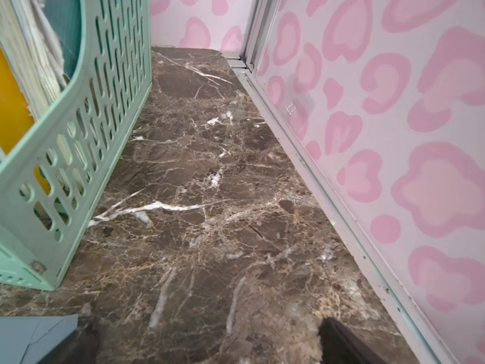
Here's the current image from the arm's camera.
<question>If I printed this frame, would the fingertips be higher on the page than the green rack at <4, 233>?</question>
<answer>Nope.</answer>
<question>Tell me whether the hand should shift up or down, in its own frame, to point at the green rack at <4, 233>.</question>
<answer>Go up.</answer>
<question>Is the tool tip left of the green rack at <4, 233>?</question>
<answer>Nope.</answer>
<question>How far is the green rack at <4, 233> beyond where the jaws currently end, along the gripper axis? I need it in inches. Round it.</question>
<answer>1 inch.</answer>
